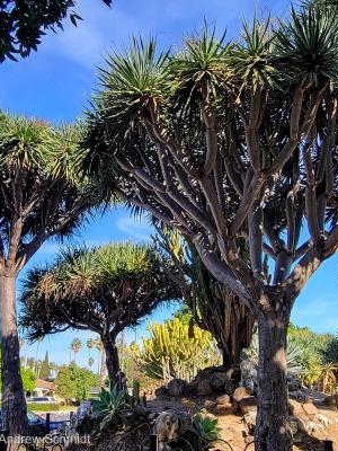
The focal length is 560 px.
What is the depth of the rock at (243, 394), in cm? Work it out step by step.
Endpoints: (233, 400), (252, 390)
Actual size ≈ 34.7 cm
Size in the image = √((252 − 233)² + (400 − 390)²) = 21 px
Distance from the camera = focal length × actual size ÷ size in the image = 560 × 34.7 ÷ 21 = 925.3 cm
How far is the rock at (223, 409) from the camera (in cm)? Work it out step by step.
Endpoints: (215, 411), (235, 408)
Actual size ≈ 32.2 cm
Size in the image = √((235 − 215)² + (411 − 408)²) = 20 px
Distance from the camera = focal length × actual size ÷ size in the image = 560 × 32.2 ÷ 20 = 901.6 cm
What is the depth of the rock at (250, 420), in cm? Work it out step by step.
Endpoints: (253, 410), (251, 431)
Actual size ≈ 31.3 cm
Size in the image = √((253 − 251)² + (431 − 410)²) = 21 px
Distance from the camera = focal length × actual size ÷ size in the image = 560 × 31.3 ÷ 21 = 834.7 cm
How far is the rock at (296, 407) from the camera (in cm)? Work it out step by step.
Endpoints: (294, 399), (294, 415)
Actual size ≈ 24.8 cm
Size in the image = 415 − 399 = 16 px
Distance from the camera = focal length × actual size ÷ size in the image = 560 × 24.8 ÷ 16 = 868.0 cm
